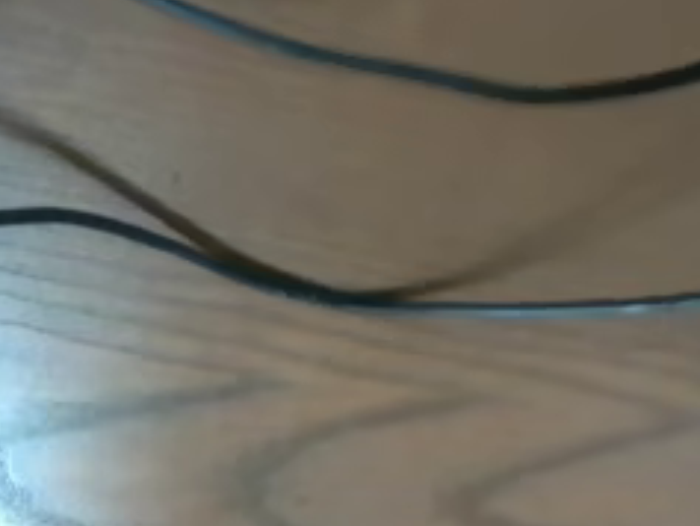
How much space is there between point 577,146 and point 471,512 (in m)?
0.15

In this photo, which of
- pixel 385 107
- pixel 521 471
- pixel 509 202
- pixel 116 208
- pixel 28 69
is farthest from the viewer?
pixel 521 471

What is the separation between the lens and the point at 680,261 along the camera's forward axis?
1.285 feet

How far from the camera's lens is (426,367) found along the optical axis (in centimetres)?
35.8

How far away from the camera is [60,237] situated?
0.28 metres

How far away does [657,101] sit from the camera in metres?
0.36

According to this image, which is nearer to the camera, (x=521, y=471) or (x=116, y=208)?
(x=116, y=208)

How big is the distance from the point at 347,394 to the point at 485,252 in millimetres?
69

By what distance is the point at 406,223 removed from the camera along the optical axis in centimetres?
33.2

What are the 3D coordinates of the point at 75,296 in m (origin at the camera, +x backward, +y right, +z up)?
(-0.288, -0.085, -0.010)

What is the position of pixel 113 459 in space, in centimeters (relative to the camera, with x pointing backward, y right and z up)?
(-31.5, -8.0, -6.7)

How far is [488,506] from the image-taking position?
398 millimetres

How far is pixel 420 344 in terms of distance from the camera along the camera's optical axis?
35.3 centimetres

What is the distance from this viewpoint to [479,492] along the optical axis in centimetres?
39.3

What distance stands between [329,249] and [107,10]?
0.351 feet

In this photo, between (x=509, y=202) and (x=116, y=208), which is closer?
(x=116, y=208)

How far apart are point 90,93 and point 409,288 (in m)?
0.13

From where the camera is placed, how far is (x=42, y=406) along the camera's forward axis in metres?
0.30

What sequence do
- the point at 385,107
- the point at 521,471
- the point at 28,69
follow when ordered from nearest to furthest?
the point at 28,69 < the point at 385,107 < the point at 521,471

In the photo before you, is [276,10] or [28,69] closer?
[28,69]

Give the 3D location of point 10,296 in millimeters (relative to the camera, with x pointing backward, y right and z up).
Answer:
(-279, -103, -10)

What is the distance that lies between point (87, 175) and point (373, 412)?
0.462ft

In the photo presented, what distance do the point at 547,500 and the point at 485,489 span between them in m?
0.03
